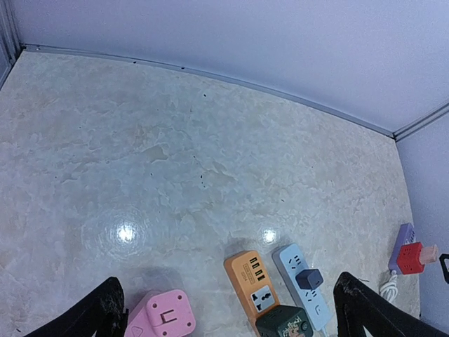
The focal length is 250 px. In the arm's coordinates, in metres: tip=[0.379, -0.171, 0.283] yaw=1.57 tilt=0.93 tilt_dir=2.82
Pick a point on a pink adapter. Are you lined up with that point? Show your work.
Pink adapter: pixel (163, 315)
Going straight down, the gripper lands at: (155, 275)
Gap right in the picture ≈ 0.005 m
Gap up in the picture ≈ -0.051 m
Picture right, in the arm's axes = (cos(yaw), sin(yaw)) = (cos(1.57), sin(1.57)) = (0.001, 1.000)
Picture up, in the arm's axes = (-sin(yaw), cos(yaw)) = (-1.000, 0.001)
Move = gap right · picture right + gap up · picture up = 0.005 · (0.001, 1.000) + (-0.051) · (-1.000, 0.001) = (0.051, 0.005) m
Goal = tip + move = (0.379, -0.171) + (0.051, 0.005) = (0.430, -0.166) m
Distance to move = √(0.051² + 0.005²) = 0.051 m
Lined up (within 0.02 m)? 0.051 ≥ 0.02, so no
